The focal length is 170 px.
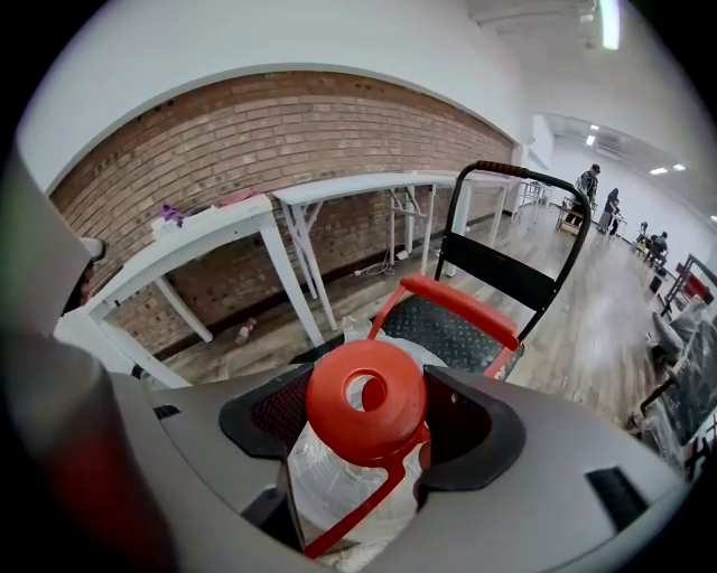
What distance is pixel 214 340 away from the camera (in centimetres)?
93.8

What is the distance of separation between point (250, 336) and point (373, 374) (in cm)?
120.8

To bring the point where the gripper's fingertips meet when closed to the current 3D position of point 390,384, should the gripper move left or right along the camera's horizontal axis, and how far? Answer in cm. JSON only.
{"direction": "right", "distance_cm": 1.9}

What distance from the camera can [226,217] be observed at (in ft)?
1.128

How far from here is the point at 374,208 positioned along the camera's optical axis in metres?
1.224

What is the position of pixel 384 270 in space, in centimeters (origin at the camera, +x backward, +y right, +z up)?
(-140.1, 16.6, 12.3)

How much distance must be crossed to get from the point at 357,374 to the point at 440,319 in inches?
30.13

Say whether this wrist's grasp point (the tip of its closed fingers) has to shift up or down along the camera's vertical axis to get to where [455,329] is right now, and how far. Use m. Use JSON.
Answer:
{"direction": "down", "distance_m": 0.147}

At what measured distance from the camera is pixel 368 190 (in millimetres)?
543

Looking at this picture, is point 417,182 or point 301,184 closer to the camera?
point 417,182

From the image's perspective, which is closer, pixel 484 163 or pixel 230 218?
pixel 230 218

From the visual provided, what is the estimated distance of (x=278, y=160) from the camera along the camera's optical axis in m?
0.743

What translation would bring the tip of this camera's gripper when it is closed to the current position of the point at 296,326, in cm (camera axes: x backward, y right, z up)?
(-90.7, -42.9, -21.0)

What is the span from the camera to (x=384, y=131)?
938 millimetres

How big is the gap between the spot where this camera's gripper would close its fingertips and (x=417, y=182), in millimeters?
726

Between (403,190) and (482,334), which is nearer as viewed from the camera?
(482,334)

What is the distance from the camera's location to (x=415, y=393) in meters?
0.072

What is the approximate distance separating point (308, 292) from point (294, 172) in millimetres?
832

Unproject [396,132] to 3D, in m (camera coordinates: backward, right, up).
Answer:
(-0.978, 0.227, 1.118)

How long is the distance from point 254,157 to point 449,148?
1.680 m

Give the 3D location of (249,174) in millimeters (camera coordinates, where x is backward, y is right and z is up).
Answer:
(-701, -617, 593)

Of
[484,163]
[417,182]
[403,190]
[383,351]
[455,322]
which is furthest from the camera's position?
[403,190]

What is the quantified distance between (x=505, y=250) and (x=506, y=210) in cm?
182.0

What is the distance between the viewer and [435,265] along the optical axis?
138.8 centimetres

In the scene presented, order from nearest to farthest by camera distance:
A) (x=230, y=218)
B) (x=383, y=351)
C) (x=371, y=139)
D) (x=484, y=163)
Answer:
1. (x=383, y=351)
2. (x=230, y=218)
3. (x=484, y=163)
4. (x=371, y=139)

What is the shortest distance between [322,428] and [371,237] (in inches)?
53.82

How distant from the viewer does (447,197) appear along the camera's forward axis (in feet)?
5.244
